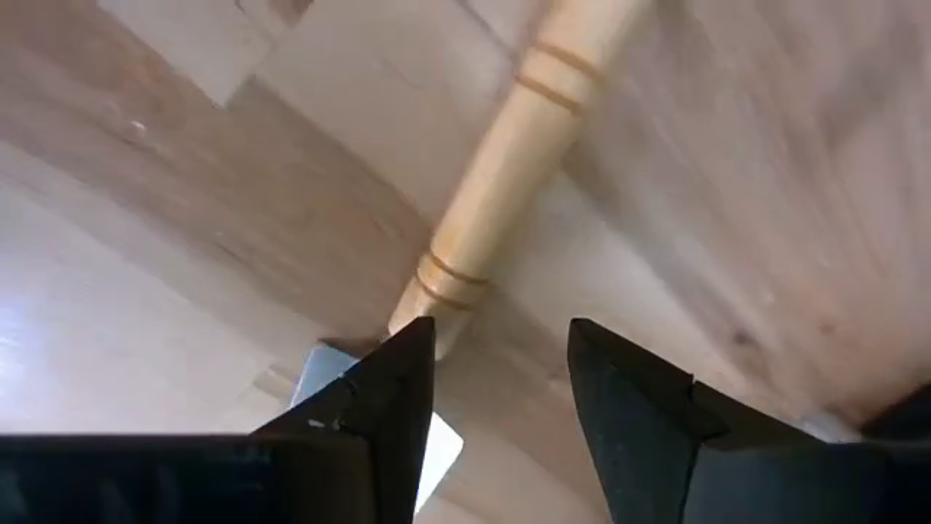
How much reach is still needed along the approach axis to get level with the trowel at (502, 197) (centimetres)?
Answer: 1.3 cm
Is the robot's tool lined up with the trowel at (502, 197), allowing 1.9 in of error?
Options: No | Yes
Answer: Yes
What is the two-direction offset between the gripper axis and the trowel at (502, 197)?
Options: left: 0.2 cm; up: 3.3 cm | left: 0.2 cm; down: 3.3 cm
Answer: left: 0.2 cm; up: 3.3 cm
